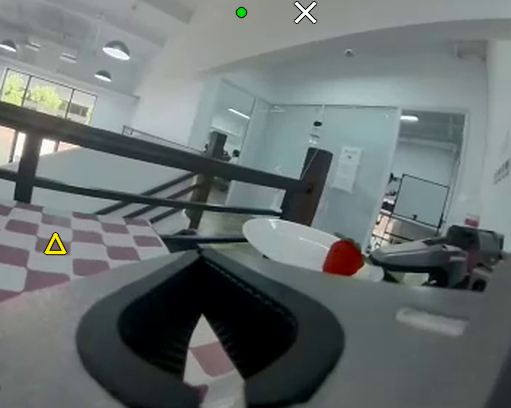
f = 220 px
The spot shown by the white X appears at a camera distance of 5.5 feet.
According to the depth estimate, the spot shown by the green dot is 7.6 feet from the camera.
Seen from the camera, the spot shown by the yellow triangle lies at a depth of 1.4 feet.
